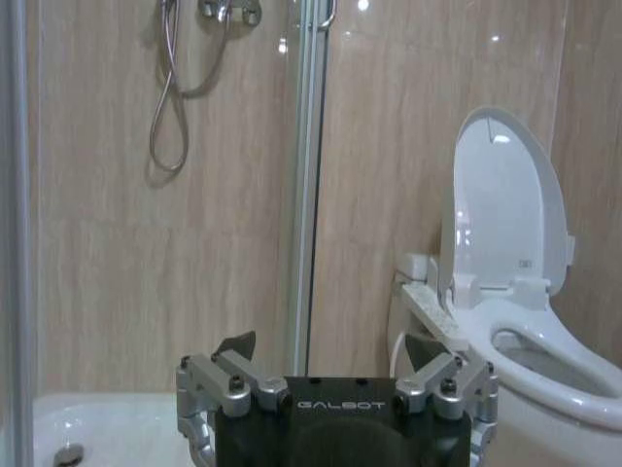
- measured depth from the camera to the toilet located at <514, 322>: 942mm
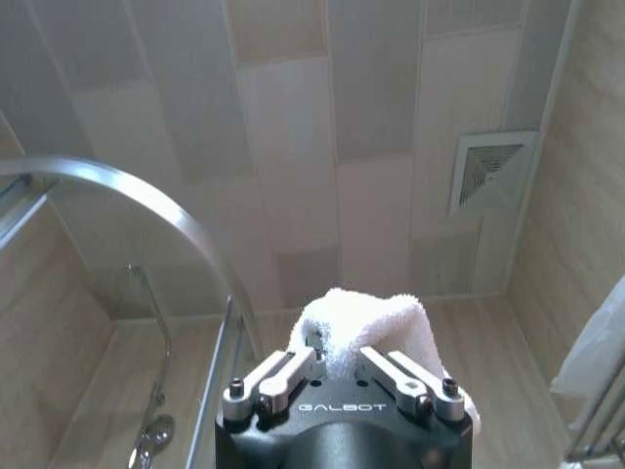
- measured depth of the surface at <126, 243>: 1378mm
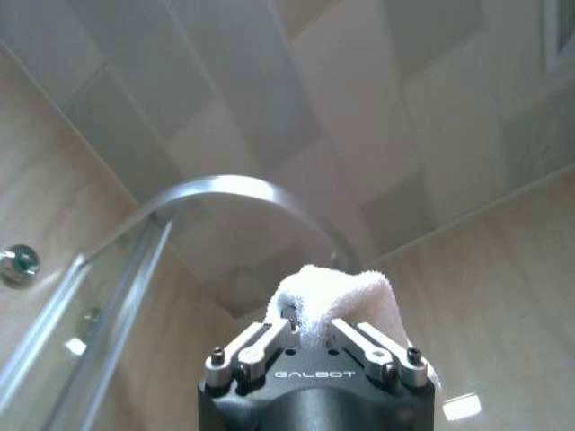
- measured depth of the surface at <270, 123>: 1113mm
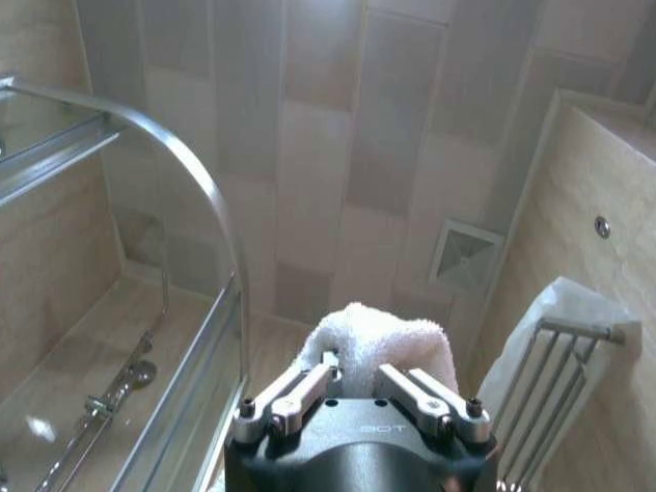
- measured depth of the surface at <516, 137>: 1301mm
